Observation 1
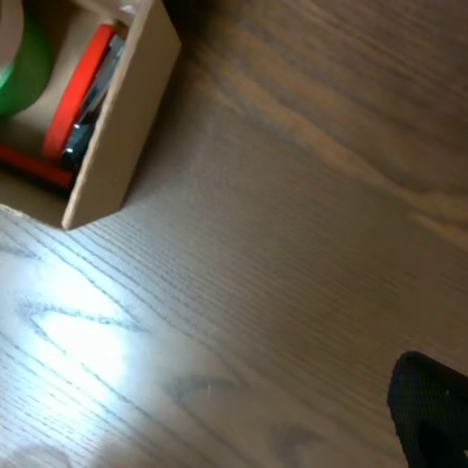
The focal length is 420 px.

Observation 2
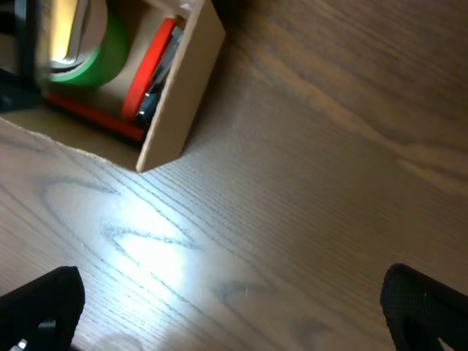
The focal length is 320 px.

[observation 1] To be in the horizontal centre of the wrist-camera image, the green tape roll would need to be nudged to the right.
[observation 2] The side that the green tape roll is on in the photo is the left.
